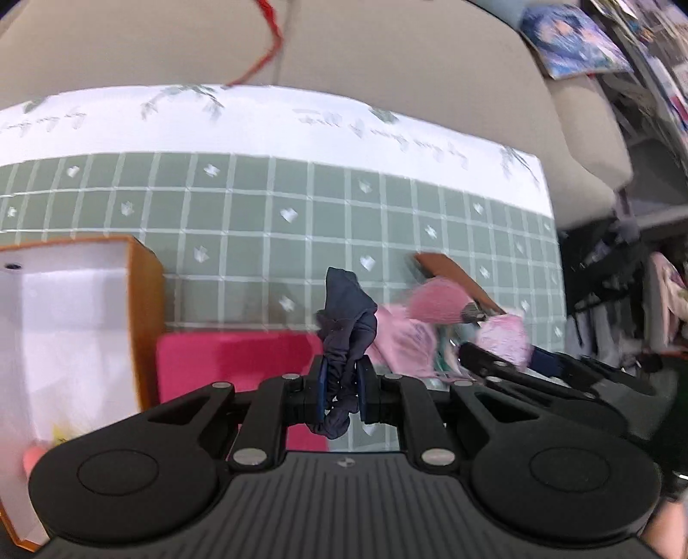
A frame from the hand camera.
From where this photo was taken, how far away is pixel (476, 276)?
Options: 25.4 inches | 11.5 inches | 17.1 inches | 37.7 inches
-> 17.1 inches
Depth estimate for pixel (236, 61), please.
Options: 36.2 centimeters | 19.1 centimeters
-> 36.2 centimeters
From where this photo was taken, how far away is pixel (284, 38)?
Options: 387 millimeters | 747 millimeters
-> 387 millimeters
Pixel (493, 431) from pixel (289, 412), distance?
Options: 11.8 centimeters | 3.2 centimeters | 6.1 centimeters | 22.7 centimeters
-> 6.1 centimeters
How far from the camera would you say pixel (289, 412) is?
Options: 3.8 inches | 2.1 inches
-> 3.8 inches
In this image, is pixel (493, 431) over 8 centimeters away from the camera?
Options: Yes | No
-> No
